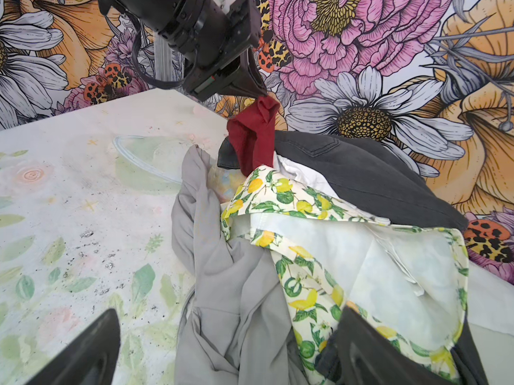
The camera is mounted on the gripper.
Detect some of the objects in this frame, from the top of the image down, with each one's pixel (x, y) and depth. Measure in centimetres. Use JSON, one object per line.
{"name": "white cloth", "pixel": [299, 172], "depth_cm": 31.8}
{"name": "gray cloth", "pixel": [363, 173], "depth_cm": 37.7}
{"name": "lemon print fabric", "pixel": [315, 301], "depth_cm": 25.5}
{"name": "gray cloth", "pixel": [237, 329], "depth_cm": 27.8}

